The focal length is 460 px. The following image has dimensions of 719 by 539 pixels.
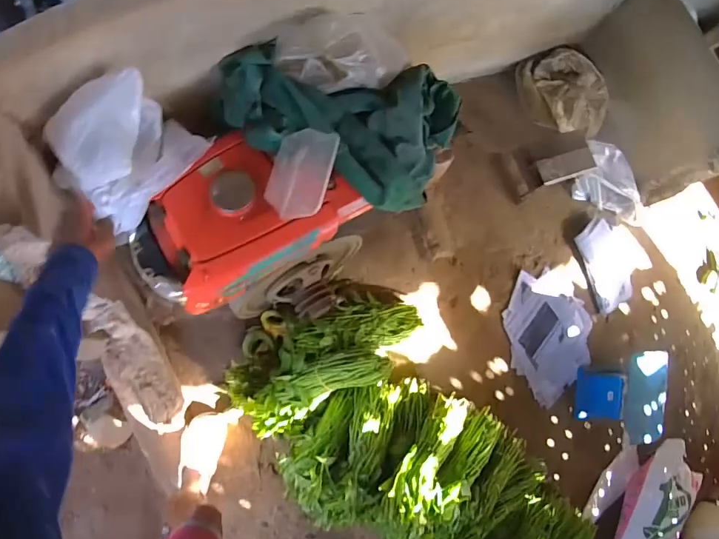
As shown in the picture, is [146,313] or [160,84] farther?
[146,313]

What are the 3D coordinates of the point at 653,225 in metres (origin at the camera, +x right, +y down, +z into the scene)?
(1.386, -0.220, 1.789)

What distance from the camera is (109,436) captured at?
3.876 ft

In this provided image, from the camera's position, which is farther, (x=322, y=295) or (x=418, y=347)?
(x=418, y=347)

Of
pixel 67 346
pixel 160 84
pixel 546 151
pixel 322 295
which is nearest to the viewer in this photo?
pixel 67 346

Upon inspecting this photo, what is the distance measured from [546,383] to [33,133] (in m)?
1.664

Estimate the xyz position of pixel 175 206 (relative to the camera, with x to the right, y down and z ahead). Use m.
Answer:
(-0.354, -0.128, 0.830)

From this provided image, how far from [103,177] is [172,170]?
0.133 m

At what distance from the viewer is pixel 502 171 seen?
64.94 inches

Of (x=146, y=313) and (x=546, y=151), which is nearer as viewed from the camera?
(x=146, y=313)

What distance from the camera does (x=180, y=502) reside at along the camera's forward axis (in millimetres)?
824

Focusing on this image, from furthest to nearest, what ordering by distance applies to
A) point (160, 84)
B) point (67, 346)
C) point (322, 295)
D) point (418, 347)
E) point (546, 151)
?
point (546, 151), point (418, 347), point (322, 295), point (160, 84), point (67, 346)

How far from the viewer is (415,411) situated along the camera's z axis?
120.9cm

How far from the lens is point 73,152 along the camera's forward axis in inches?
24.77

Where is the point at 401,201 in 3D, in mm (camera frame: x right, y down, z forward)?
(90, -141, 938)

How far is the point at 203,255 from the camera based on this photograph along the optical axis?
0.806 metres

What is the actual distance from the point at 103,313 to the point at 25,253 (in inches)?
10.72

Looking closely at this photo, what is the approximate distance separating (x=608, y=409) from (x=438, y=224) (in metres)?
1.084

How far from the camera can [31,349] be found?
340 mm

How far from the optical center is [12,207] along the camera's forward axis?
0.502 metres

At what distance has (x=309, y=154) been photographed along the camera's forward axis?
82.2 cm

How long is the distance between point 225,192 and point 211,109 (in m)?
0.212

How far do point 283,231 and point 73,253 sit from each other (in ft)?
1.374
